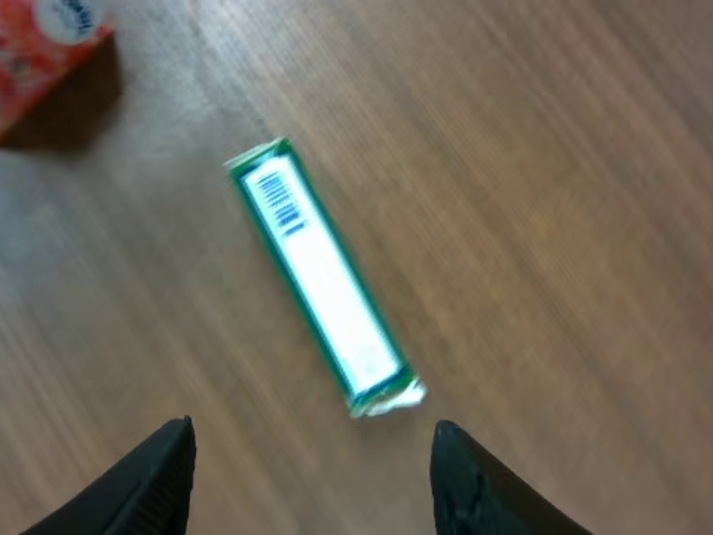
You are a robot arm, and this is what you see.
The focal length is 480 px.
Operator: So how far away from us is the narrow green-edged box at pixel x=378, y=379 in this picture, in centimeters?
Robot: 15.8 cm
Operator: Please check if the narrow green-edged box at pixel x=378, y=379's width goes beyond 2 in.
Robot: No
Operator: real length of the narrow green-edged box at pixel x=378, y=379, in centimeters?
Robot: 10.0 cm
